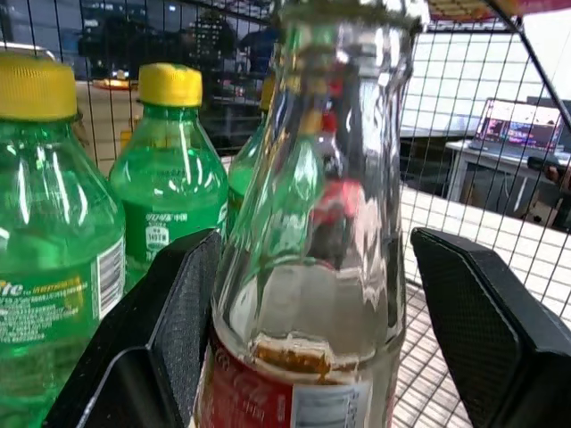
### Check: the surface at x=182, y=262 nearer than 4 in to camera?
Yes.

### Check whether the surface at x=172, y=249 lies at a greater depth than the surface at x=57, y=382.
No.

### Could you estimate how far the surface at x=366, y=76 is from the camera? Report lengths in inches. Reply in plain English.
Roughly 2.9 in.

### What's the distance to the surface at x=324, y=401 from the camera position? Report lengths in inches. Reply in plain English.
About 2.9 in from the camera.

